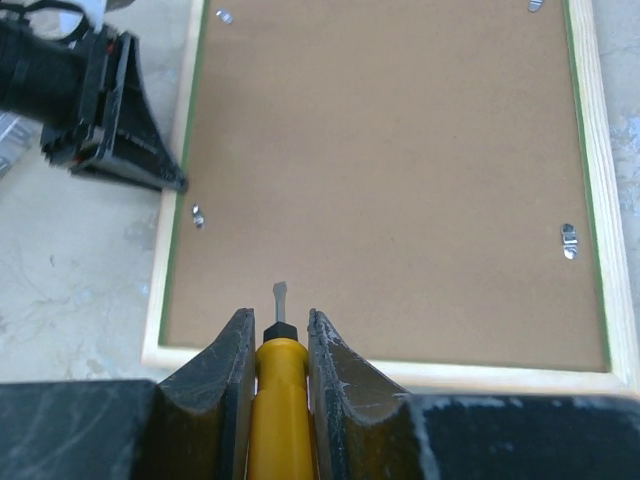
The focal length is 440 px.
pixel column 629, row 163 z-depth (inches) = 12
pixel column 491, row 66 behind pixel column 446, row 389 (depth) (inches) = 2
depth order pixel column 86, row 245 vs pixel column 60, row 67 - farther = pixel column 86, row 245
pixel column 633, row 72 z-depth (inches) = 13
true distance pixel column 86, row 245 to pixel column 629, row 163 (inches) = 17
